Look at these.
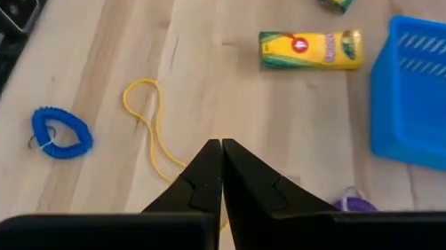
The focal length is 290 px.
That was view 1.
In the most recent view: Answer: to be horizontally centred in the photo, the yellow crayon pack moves left.
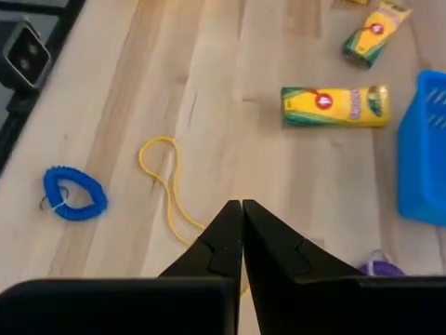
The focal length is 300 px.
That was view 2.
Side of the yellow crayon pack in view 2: right.
